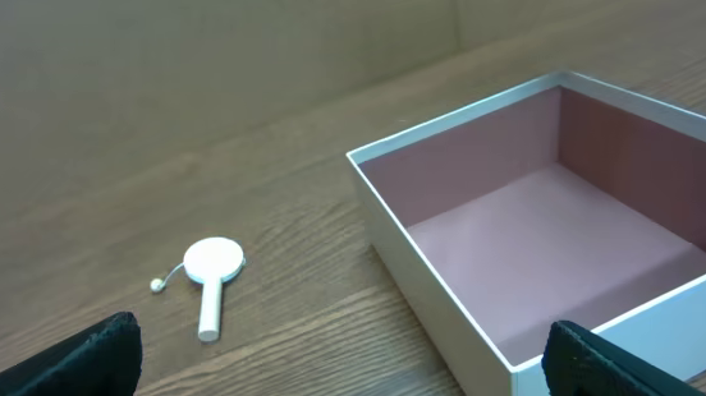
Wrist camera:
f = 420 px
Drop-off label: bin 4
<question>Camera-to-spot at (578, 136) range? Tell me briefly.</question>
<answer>33.9 centimeters, roughly.</answer>
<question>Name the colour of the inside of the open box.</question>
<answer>Dusty pink</answer>
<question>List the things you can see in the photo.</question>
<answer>An open box, a small white paddle-shaped object with a bead on a cord, a wooden surface and two dark gripper tips are in view.</answer>
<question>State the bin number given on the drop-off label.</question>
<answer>The drop-off label gives bin 4.</answer>
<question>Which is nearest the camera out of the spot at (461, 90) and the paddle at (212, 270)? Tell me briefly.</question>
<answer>Closer: the paddle at (212, 270)</answer>
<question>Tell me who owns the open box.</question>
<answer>I can't tell who owns the box from the photo.</answer>
